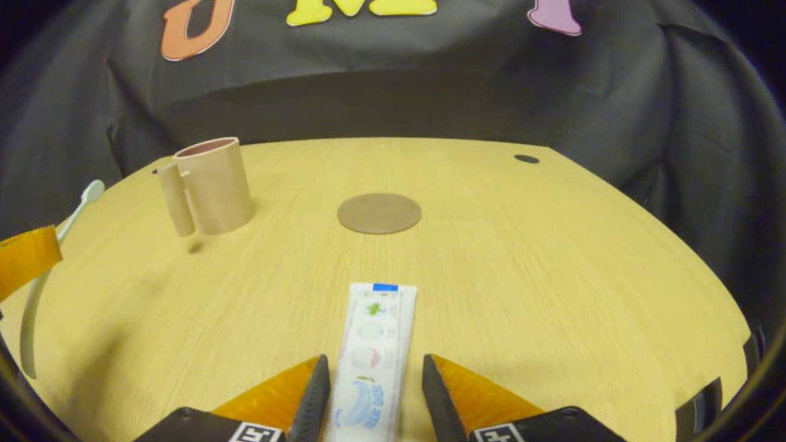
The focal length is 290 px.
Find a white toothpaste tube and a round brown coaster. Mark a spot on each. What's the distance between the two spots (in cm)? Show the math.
White toothpaste tube: pixel (361, 430), depth ≈ 11.0 cm
Round brown coaster: pixel (376, 213), depth ≈ 32.9 cm
Difference across the image ≈ 14.0 cm
Depth difference = 32.9 - 11.0 = 21.9 cm
Straight-line distance = √(difference across the image² + depth difference²) = √(14.0² + 21.9²) = 26.0 cm
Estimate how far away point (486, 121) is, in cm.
58.4
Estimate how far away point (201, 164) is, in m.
0.243
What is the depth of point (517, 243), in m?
0.273
